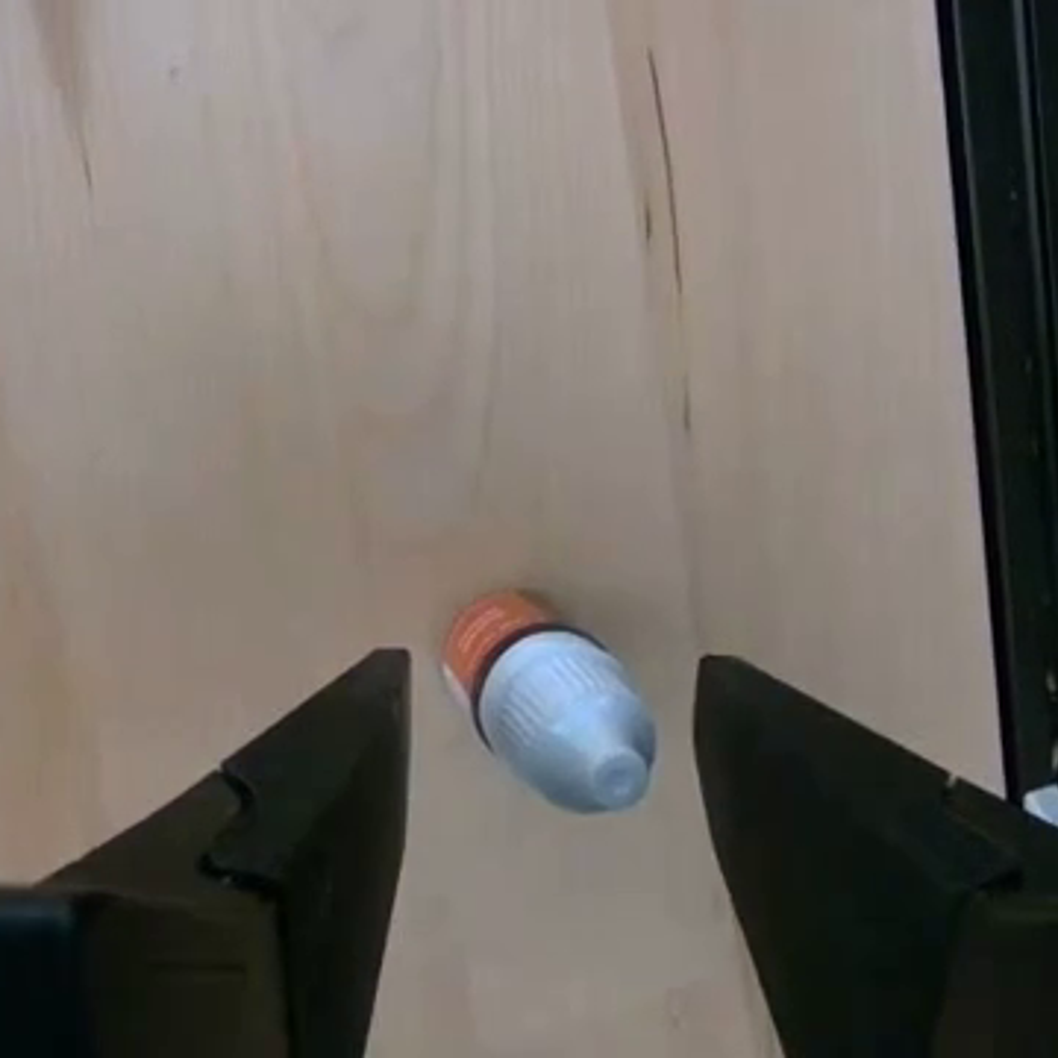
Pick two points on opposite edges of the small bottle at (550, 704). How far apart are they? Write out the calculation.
True size ≈ 1.7 cm
Opposite edges: (498, 757), (604, 651)
Size in pixels = √((604 − 498)² + (757 − 651)²) = 150 px
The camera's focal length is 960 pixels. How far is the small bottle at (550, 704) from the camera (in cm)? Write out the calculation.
Distance from the camera = focal length × true size ÷ size in pixels = 960 × 1.7 ÷ 150 = 10.9 cm
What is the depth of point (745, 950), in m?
0.158
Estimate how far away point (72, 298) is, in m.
0.127
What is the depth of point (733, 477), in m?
0.148
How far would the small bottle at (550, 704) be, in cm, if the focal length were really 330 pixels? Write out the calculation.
Distance from the camera = focal length × true size ÷ size in pixels = 330 × 1.7 ÷ 150 = 3.7 cm
